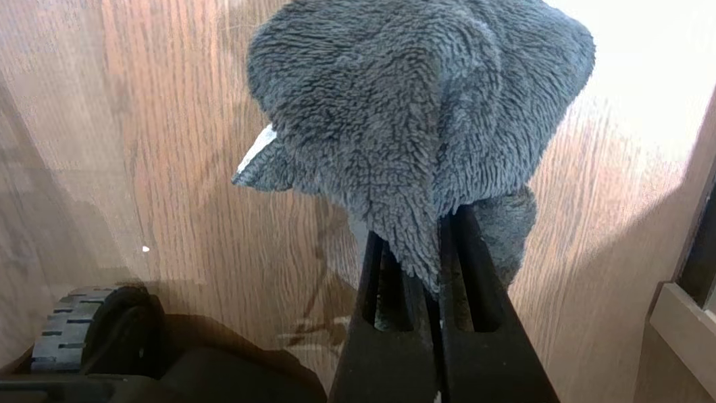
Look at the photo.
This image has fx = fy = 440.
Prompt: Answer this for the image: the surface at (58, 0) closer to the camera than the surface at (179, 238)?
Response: yes

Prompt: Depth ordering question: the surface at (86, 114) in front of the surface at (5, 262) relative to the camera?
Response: yes

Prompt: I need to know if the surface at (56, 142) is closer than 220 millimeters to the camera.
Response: no

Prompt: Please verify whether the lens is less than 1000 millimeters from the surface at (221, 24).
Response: yes

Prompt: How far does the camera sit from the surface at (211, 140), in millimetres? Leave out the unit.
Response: 482

